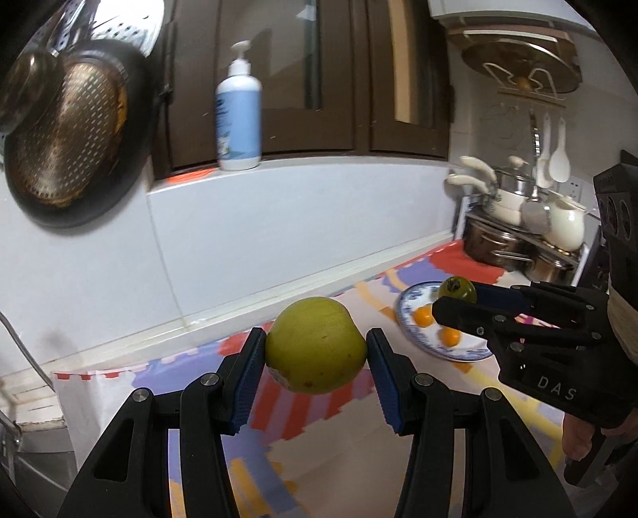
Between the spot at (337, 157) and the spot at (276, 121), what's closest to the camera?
spot at (276, 121)

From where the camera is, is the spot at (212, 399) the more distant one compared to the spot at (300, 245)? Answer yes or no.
No

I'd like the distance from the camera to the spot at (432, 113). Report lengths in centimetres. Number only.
52.1

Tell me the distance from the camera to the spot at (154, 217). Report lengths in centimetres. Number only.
24.5

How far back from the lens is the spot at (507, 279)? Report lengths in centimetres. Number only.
50.2

